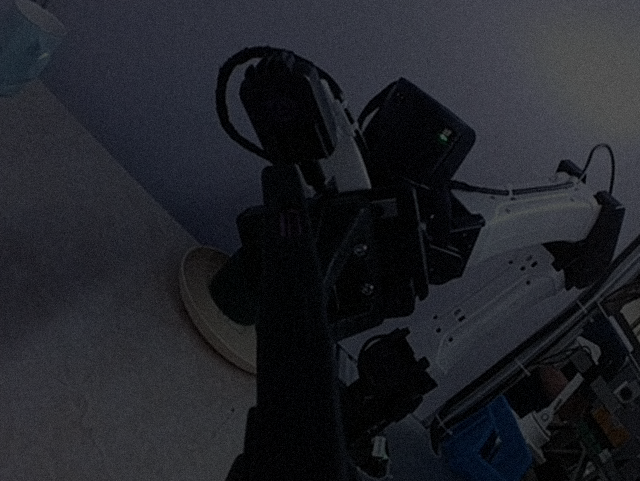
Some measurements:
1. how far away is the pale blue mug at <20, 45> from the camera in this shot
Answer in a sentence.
The distance between the lens and the pale blue mug at <20, 45> is 45.1 centimeters.
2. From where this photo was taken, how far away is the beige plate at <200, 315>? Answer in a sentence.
The z-distance from the camera to the beige plate at <200, 315> is 49.6 centimeters.
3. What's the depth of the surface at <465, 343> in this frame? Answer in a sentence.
The distance from the camera to the surface at <465, 343> is 54.0 centimeters.
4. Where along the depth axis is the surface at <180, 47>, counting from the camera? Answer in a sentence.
The camera sees the surface at <180, 47> at a depth of 66.8 centimeters.
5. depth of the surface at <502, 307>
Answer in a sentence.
The range from the camera to the surface at <502, 307> is 54.8 centimeters.
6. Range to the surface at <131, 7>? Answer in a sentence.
Seen from the camera, the surface at <131, 7> lies at a depth of 65.2 centimeters.
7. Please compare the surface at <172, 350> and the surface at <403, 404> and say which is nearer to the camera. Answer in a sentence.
Between the surface at <172, 350> and the surface at <403, 404>, the one that comes first in depth is the surface at <172, 350>.
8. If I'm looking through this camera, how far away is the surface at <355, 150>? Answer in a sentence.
In camera coordinates, the surface at <355, 150> has a depth of 24.7 centimeters.
